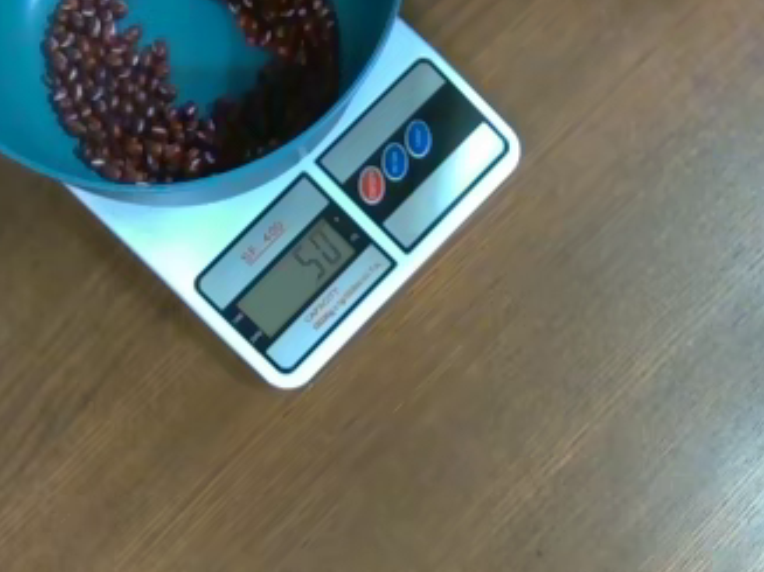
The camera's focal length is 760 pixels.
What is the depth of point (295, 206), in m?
0.32
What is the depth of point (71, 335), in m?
0.33
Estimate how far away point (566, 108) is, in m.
0.35
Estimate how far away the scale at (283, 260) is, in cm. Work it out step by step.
True size ≈ 15.3 cm
Opposite edges: (179, 295), (429, 46)
Size in the image = sqrt((429 - 179)^2 + (295 - 46)^2) = 353 px
Distance from the camera = focal length * true size / size in the image = 760 * 15.3 / 353 = 32.9 cm
